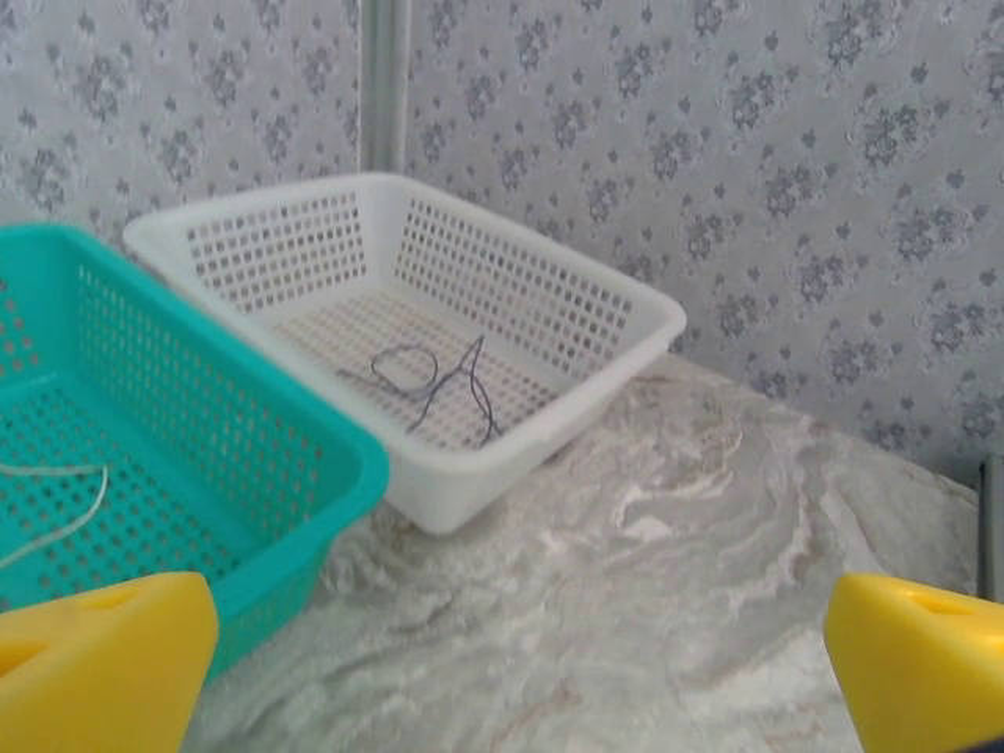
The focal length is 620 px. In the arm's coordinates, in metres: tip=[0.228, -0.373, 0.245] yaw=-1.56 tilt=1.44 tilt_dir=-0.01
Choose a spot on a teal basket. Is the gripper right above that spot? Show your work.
Teal basket: at (239, 477)
Where the gripper would land: below the image
Offset right in the image ~ -0.133 m
Offset up in the image ~ 0.202 m
Image right, in the arm's axes = (cos(yaw), sin(yaw)) = (cos(-1.56), sin(-1.56)) = (0.011, -1.000)
Image up, in the arm's axes = (-sin(yaw), cos(yaw)) = (1.000, 0.011)
Move = offset right * image right + offset up * image up = -0.133 * (0.011, -1.000) + 0.202 * (1.000, 0.011) = (0.201, 0.135) m
New position = tip + move = (0.228, -0.373) + (0.201, 0.135) = (0.429, -0.238) m
Length of the move = sqrt(0.201**2 + 0.135**2) = 0.242 m
Lined up (within 0.02 m)? 0.242 >= 0.02, so no
